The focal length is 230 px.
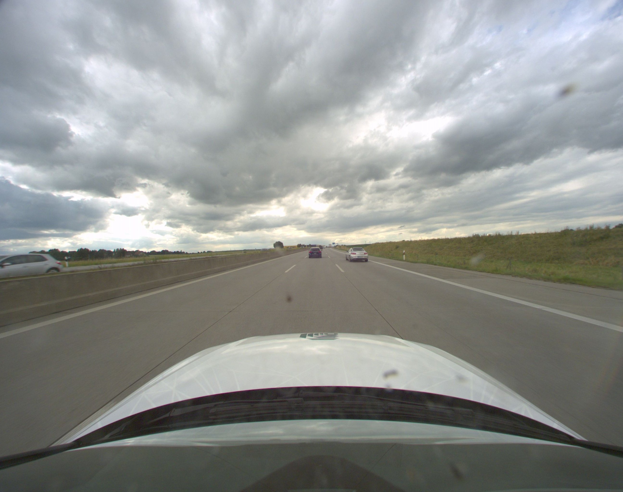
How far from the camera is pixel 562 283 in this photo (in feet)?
30.2

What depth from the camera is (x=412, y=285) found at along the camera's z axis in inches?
349

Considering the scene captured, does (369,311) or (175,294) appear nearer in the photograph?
(369,311)

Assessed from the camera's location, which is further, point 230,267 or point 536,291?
point 230,267

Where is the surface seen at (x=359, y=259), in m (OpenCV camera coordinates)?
(3.97, 1.28, 20.95)

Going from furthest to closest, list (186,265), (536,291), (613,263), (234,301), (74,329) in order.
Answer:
(613,263), (186,265), (536,291), (234,301), (74,329)

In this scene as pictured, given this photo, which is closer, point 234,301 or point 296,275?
point 234,301

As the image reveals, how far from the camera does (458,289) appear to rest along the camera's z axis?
7.94m

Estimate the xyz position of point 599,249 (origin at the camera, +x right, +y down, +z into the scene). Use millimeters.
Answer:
(30117, 569, 24733)

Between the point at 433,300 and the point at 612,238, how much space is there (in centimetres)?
3534

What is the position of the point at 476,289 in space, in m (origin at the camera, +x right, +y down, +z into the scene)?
(5.50, 1.51, 7.99)

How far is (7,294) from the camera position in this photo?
4.93m

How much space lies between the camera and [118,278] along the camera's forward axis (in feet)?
25.0

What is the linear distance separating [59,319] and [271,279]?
7.00 metres

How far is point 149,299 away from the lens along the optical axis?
7.19m

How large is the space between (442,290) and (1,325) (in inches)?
436

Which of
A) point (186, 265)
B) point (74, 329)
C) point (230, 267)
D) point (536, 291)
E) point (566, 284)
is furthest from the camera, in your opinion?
point (230, 267)

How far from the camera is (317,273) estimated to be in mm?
13199

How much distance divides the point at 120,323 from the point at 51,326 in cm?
128

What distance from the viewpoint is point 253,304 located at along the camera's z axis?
626 centimetres

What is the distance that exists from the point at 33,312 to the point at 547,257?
41626 mm

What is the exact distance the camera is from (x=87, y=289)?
6562 millimetres

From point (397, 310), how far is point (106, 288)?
8.51 metres
